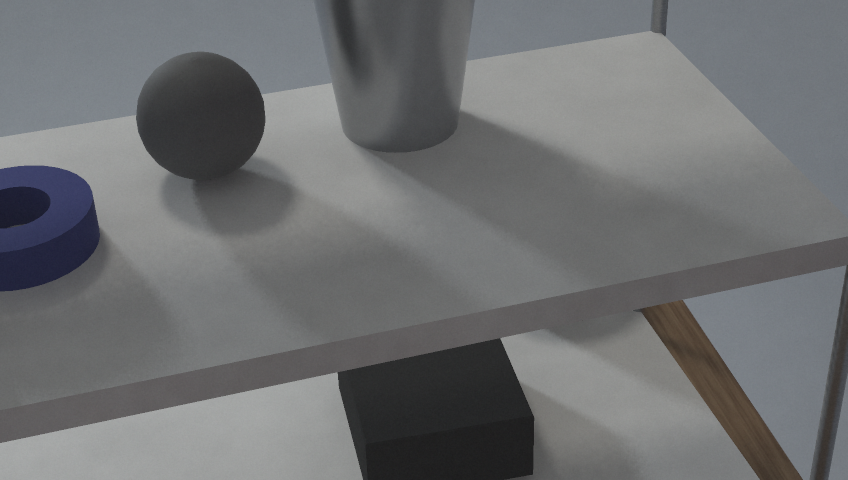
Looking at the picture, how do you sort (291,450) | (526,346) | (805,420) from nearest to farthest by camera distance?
(291,450) → (526,346) → (805,420)

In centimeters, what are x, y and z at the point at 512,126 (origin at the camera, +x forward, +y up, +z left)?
(66.6, 5.4, -4.2)

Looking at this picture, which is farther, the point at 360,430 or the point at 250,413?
the point at 250,413

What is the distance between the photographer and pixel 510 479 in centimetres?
73.2

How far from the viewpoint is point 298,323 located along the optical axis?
21.43 inches

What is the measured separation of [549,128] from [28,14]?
2.334 meters

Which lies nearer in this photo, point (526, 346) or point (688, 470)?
point (688, 470)

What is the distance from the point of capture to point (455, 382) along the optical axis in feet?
2.410

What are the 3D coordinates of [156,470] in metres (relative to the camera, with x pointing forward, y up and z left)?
(0.746, -0.122, 0.142)

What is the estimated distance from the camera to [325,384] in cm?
80.0

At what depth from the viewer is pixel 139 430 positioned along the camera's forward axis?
772mm

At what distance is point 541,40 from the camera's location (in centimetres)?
264.0

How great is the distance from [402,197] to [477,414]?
149 millimetres

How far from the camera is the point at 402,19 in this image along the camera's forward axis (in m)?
0.600

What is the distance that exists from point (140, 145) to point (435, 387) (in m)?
0.198

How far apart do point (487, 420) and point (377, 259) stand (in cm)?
16.3

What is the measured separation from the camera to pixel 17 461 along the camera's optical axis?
755mm
